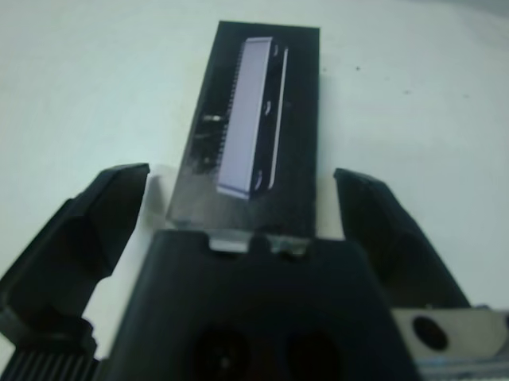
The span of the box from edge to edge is 5.5 centimeters.
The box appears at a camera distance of 9.4 centimeters.
